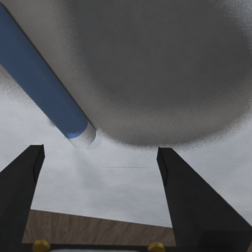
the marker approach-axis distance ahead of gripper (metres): 0.01
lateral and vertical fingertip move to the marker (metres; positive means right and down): -0.04, -0.04
